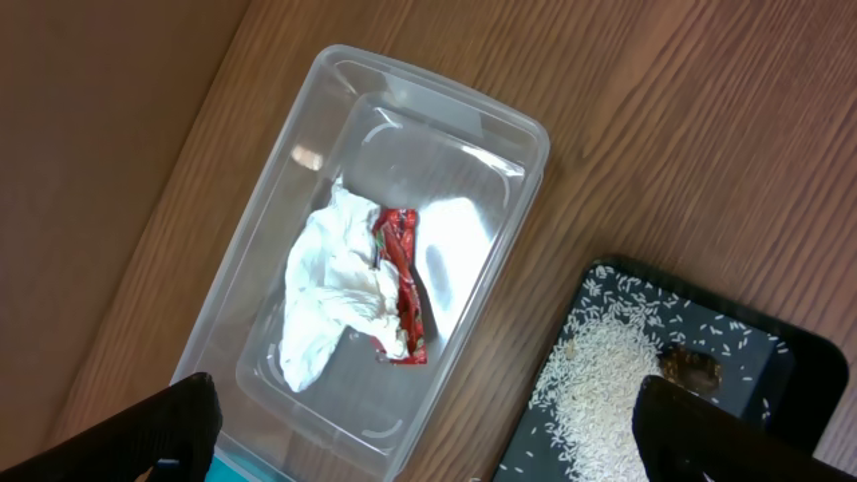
Is the tub at pixel (509, 134) positioned to the left or right of the gripper in this frame? -> right
How far past the fingertips, in the pointing direction, is the tub at pixel (509, 134)? Give it in cm. No need to be exact. -> about 25 centimeters
